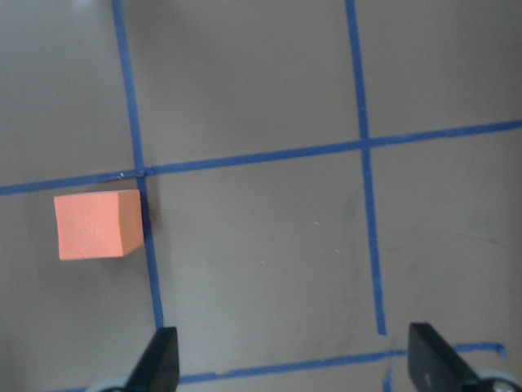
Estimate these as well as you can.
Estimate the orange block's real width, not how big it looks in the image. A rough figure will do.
approx. 79 millimeters
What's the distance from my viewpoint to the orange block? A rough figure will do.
approx. 348 millimeters
